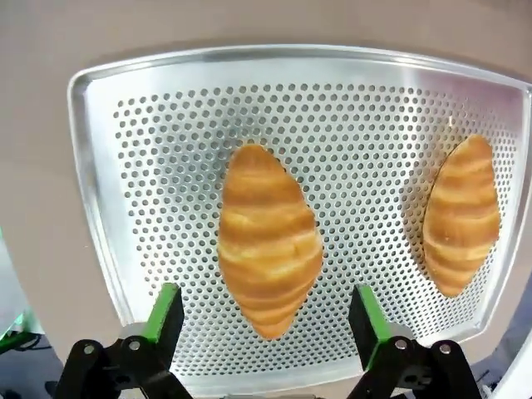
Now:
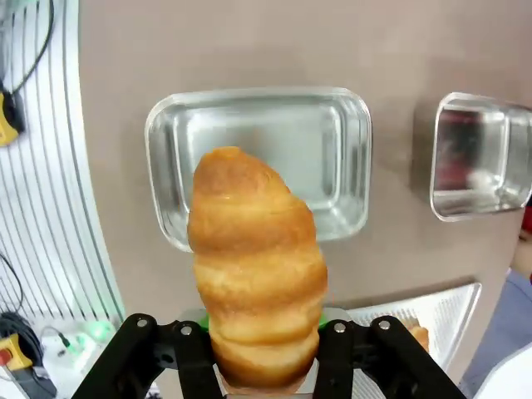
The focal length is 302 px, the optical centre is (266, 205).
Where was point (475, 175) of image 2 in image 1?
out of view
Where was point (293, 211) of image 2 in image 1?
moved
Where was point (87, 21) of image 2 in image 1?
out of view
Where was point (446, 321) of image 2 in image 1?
[505, 153]
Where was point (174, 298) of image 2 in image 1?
[30, 44]
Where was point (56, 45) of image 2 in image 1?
out of view
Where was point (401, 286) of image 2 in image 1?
[422, 36]
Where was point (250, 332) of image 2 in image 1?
moved
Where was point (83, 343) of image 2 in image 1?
out of view
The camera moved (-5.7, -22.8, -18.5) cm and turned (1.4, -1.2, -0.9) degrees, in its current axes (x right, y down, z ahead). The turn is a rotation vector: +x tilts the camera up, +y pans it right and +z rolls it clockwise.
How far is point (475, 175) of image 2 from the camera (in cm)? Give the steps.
Same point in image 1: out of view, so can't triangulate
Depth ~ 31.9 cm
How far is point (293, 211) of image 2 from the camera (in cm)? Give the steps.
Same point in image 1: it moved, so can't triangulate
Depth ~ 9.5 cm
